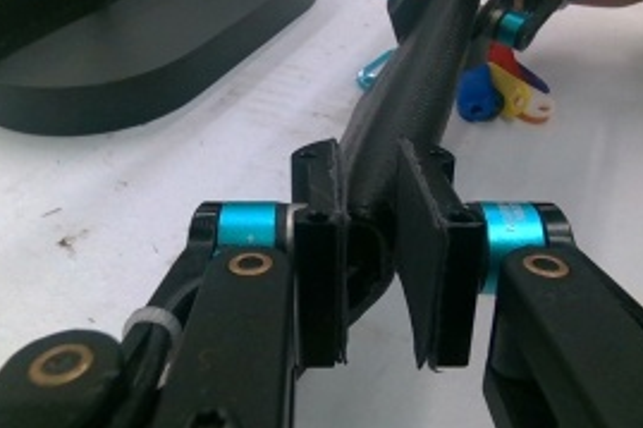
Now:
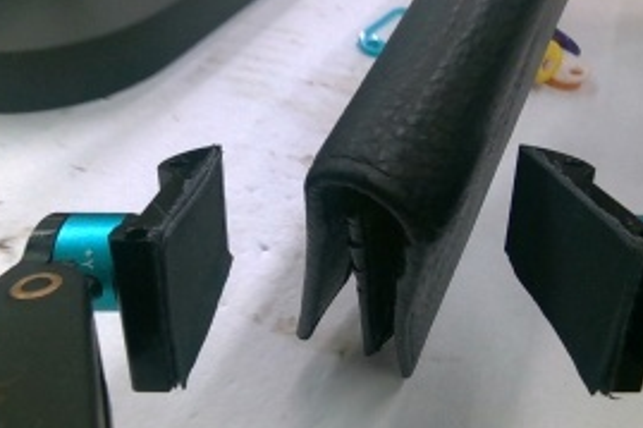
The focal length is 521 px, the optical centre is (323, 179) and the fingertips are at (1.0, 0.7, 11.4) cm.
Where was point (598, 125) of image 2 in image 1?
[558, 155]
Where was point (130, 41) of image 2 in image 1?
[165, 77]
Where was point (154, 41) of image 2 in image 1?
[186, 77]
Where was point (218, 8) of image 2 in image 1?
[240, 47]
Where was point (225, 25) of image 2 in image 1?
[245, 61]
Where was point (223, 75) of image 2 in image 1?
[241, 106]
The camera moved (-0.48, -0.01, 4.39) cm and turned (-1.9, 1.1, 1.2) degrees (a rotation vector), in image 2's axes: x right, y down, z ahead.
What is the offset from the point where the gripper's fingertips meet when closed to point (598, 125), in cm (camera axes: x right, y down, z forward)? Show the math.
Same point in image 1: (558, 155)
Lens distortion: small
Without the rotation = (558, 155) rotated by (1.9, -1.1, -1.2) degrees = (546, 133)
Shift in x = 546 - 598 = -52 px
Pixels from centre = 546 - 323 = 223 px
Depth = (focal length · move right - pixels from centre · move ahead) / shift = (521 · (-0.48) - 223 · 4.39) / (-52) = (-250.08 - 978.97) / (-52) = -1229.05 / (-52) = 23.6 cm
Right of the camera = (x - centre x) · depth / focal length = (598 - 323) · 23.6 / 521 = 12.5 cm
Down from the camera = (y - centre y) · depth / focal length = (125 - 179) · 23.6 / 521 = -2.4 cm
From the fingertips = (right, down, depth) - fingertips = (12.5, -2.4, 23.6) - (1.0, 0.7, 11.4) = (11.5, -3.1, 12.2) cm
Between the fingers? no
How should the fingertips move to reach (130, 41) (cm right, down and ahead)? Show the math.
Same point in image 1: (165, 77)
Lens distortion: small
Without the rotation = (165, 77) rotated by (1.9, -1.1, -1.2) degrees = (151, 62)
Shift in x = 151 - 130 = 21 px
Pixels from centre = 151 - 323 = -172 px
Depth = (focal length · move right - pixels from centre · move ahead) / shift = (521 · (-0.48) - (-172) · 4.39) / 21 = (-250.08 - (-755.08)) / 21 = 505 / 21 = 24.0 cm
Right of the camera = (x - centre x) · depth / focal length = (130 - 323) · 24.0 / 521 = -8.9 cm
Down from the camera = (y - centre y) · depth / focal length = (41 - 179) · 24.0 / 521 = -6.4 cm
From the fingertips = (right, down, depth) - fingertips = (-8.9, -6.4, 24.0) - (1.0, 0.7, 11.4) = (-9.9, -7.1, 12.6) cm
Between the fingers? no
